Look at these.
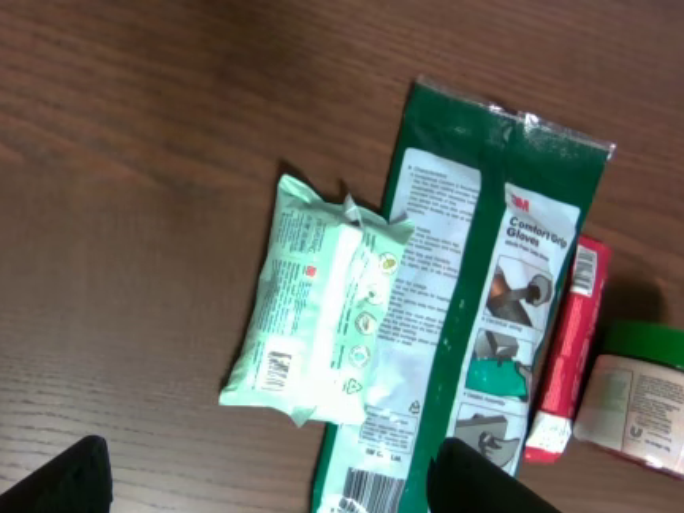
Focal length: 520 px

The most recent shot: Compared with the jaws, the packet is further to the right in the image.
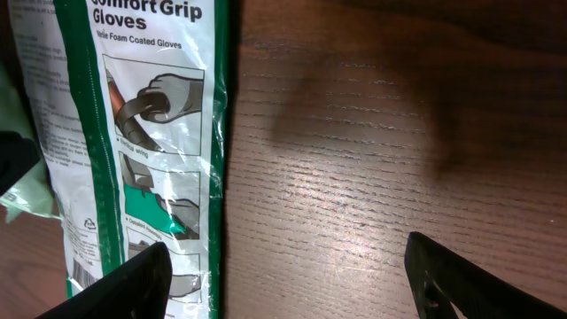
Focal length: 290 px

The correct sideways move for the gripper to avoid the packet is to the right.
